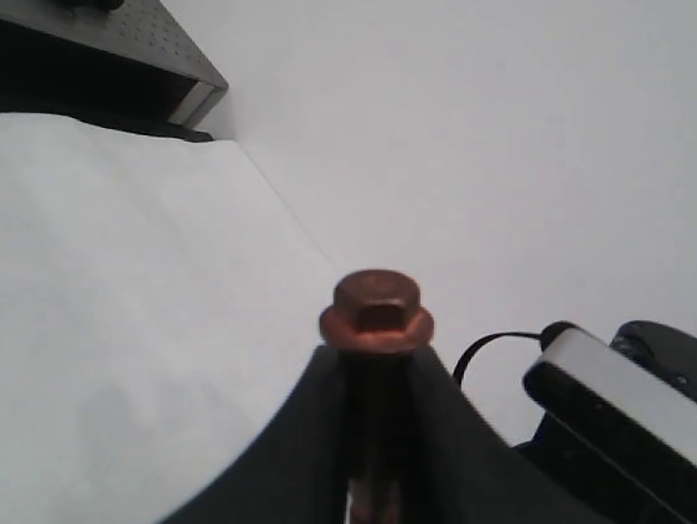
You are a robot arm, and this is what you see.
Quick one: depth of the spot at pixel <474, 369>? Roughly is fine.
About 75 cm.
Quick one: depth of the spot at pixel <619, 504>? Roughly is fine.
About 20 cm.
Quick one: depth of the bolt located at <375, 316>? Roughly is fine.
About 10 cm.
